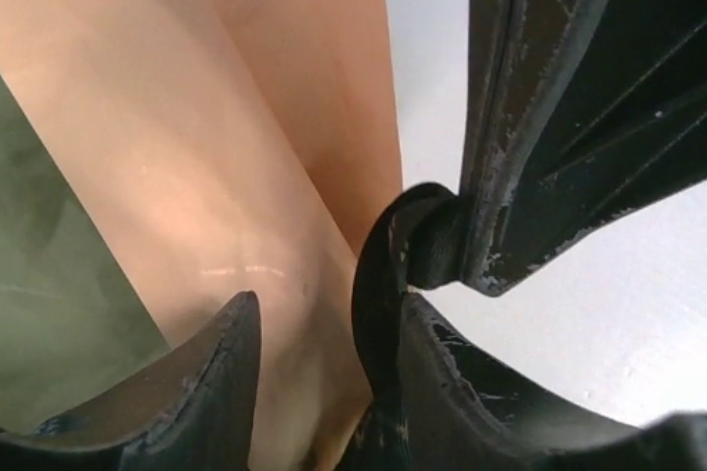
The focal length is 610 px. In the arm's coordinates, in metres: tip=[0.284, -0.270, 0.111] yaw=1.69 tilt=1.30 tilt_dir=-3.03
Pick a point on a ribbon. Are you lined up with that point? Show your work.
Ribbon: at (376, 303)
Going straight down, the gripper lands at: (328, 332)
Gap right in the image ≈ 0.011 m
Gap up in the image ≈ 0.002 m
Image right, in the arm's axes = (cos(yaw), sin(yaw)) = (cos(1.69), sin(1.69)) = (-0.119, 0.993)
Image up, in the arm's axes = (-sin(yaw), cos(yaw)) = (-0.993, -0.119)
Move = gap right · image right + gap up · image up = 0.011 · (-0.119, 0.993) + 0.002 · (-0.993, -0.119) = (-0.003, 0.011) m
Goal = tip + move = (0.284, -0.270) + (-0.003, 0.011) = (0.281, -0.259) m
Length of the move = √((-0.003)² + 0.011²) = 0.011 m
Lined up (within 0.02 m)? 0.011 < 0.02, so yes
